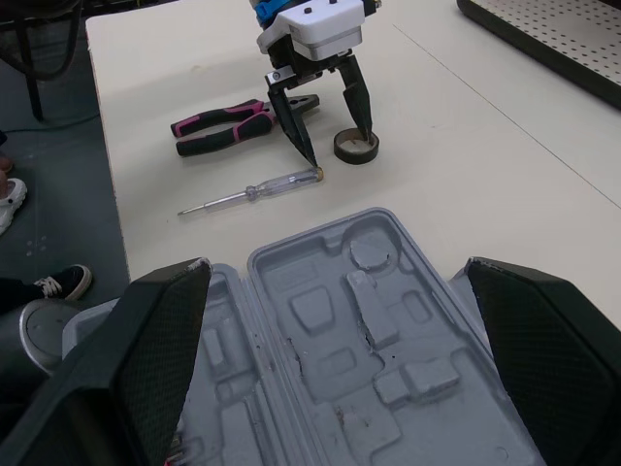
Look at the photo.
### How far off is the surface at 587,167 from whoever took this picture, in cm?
Approximately 34.4 cm

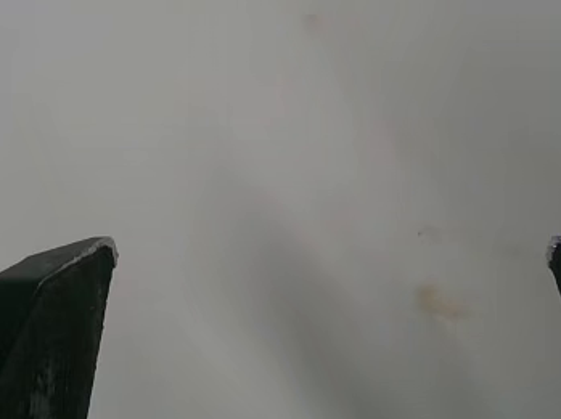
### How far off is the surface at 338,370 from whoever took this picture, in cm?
Approximately 16.2 cm

